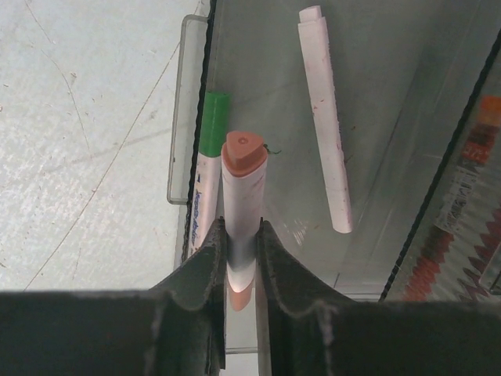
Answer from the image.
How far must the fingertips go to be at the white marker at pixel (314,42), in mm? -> 90
